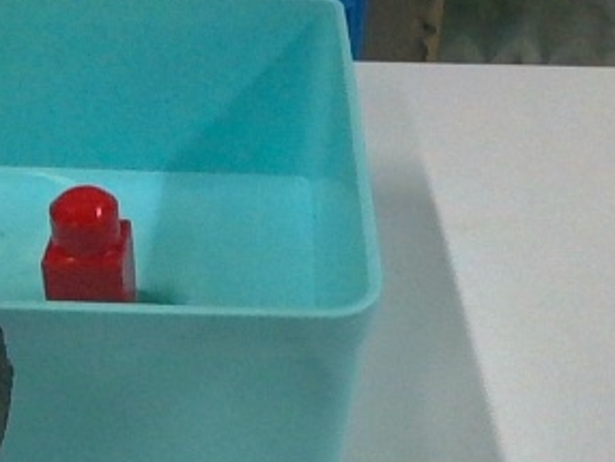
[request] Straight-line distance, the red block at (87, 250) to the blue box at (123, 422)?
[reply] 10.1 cm
[request] How far away from the viewer does the red block at (87, 250) sit?
[reply] 31.7 cm
[request] Pick the nearer of the blue box at (123, 422) and the point at (220, 119).
[reply] The blue box at (123, 422)
[request] At what distance from the camera does the point at (609, 177) appear?
[reply] 48.2 cm
[request] By what amount is the point at (573, 179) deeper than the point at (517, 327)?
[reply] 10.5 cm
[request] Which one is closer to the lens, the point at (413, 417) or the point at (205, 271), in this image?
[reply] The point at (413, 417)
[request] What distance separates the point at (499, 372) from the camera?
[reply] 34.7 cm
